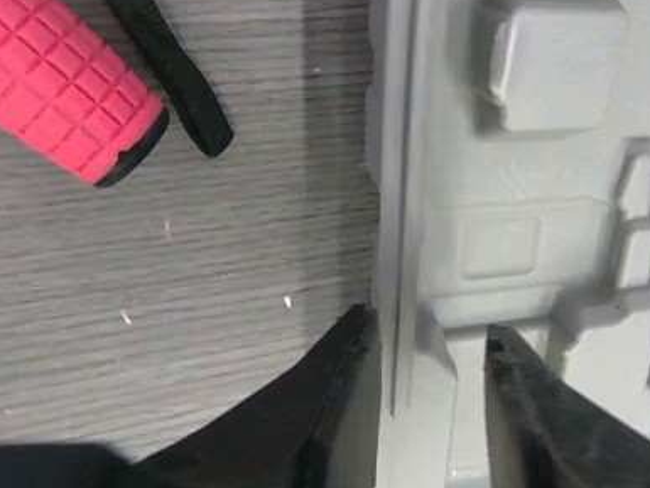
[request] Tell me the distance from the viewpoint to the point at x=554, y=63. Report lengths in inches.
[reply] Approx. 5.3 inches
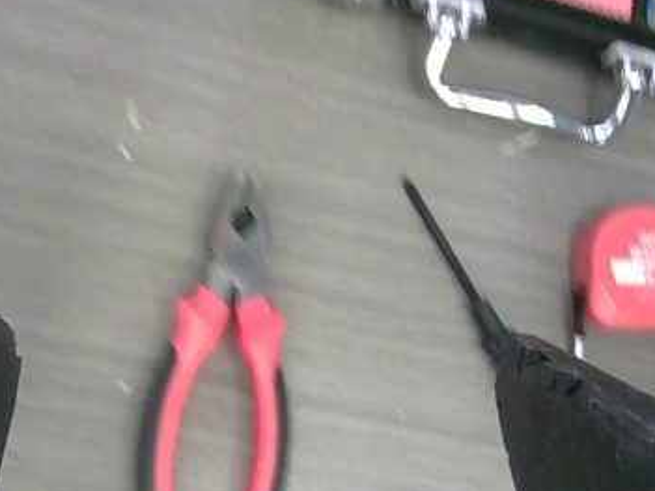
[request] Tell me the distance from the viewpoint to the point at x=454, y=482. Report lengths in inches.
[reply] Approx. 14.2 inches
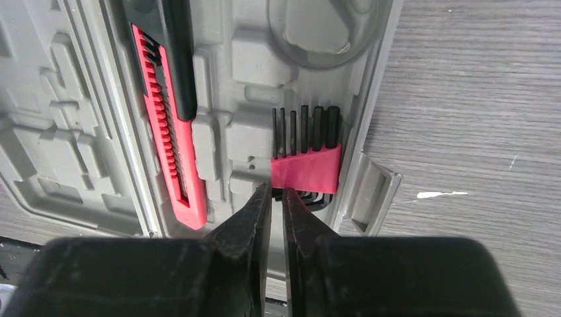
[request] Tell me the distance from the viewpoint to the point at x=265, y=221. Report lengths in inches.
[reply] Approx. 4.4 inches
